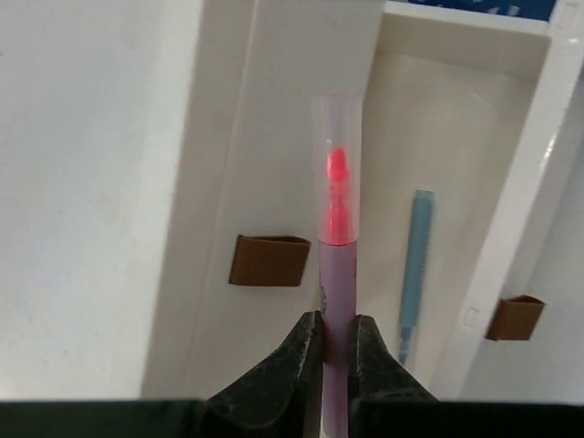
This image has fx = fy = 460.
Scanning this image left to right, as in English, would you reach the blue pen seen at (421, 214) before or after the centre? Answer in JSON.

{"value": "after"}

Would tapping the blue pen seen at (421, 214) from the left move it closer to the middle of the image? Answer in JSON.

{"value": "no"}

